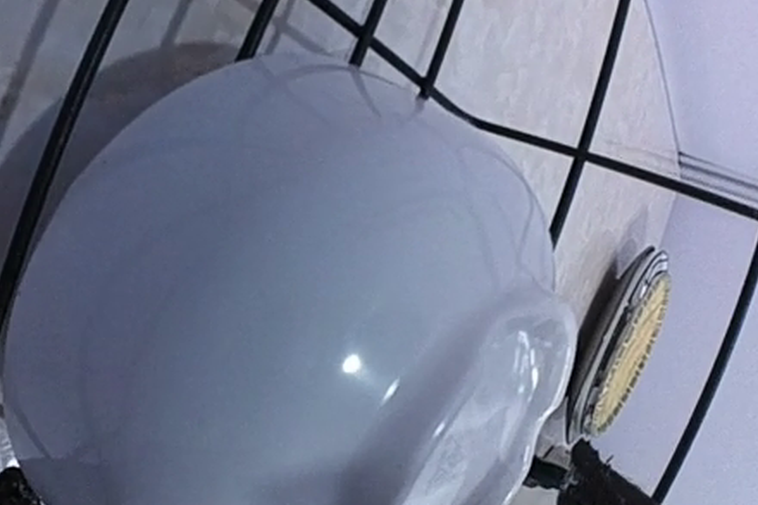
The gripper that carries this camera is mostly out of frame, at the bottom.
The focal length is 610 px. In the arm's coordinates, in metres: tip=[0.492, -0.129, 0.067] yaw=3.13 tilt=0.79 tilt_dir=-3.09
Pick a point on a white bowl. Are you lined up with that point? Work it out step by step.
White bowl: at (292, 338)
Where the gripper would land if lowered vertically: (298, 503)
Gap right in the image ≈ -0.008 m
Gap up in the image ≈ 0.043 m
Image right, in the arm's axes = (cos(yaw), sin(yaw)) = (cos(3.13), sin(3.13)) = (-1.000, 0.012)
Image up, in the arm's axes = (-sin(yaw), cos(yaw)) = (-0.012, -1.000)
Move = gap right · image right + gap up · image up = -0.008 · (-1.000, 0.012) + 0.043 · (-0.012, -1.000) = (0.007, -0.043) m
New position = tip + move = (0.492, -0.129) + (0.007, -0.043) = (0.499, -0.172) m
Distance to move = √(0.007² + (-0.043)²) = 0.044 m
Lined up (within 0.02 m)? 0.044 ≥ 0.02, so no
